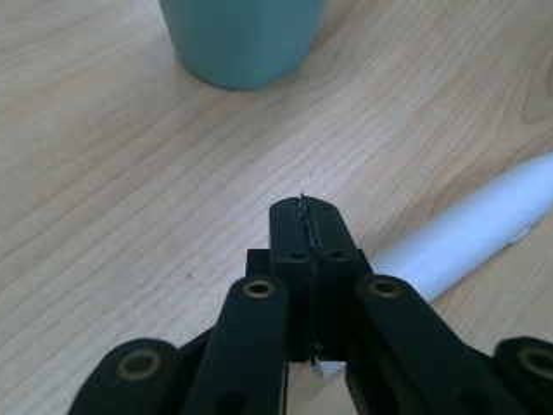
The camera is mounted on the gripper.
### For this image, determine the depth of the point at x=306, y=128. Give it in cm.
18.2 cm

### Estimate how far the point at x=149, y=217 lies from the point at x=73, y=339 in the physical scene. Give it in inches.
2.1 in

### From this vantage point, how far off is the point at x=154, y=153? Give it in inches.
6.6 in

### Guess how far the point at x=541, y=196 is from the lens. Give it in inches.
6.3 in

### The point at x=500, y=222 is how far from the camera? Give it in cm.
15.0 cm

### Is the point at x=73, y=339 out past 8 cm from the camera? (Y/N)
Y

